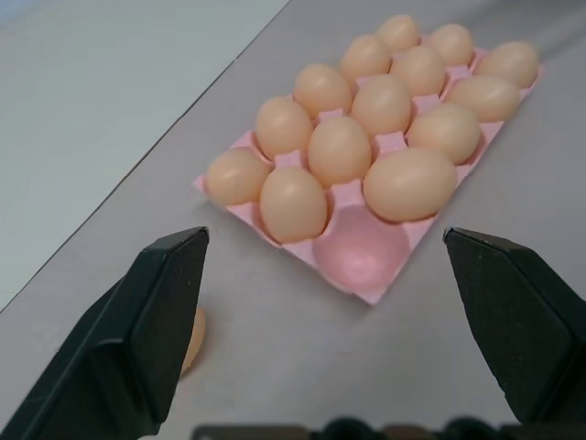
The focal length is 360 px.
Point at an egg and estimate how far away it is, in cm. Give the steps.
Pixel: (409, 182)
Edges: (363, 184), (456, 184)
Size in the image = 456 - 363 = 93 px
Physical size ≈ 4.9 cm
Distance from the camera = focal length * physical size / size in the image = 360 * 4.9 / 93 = 19.0 cm
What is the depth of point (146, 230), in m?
0.241
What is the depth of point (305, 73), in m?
0.251
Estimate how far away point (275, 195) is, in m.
0.194
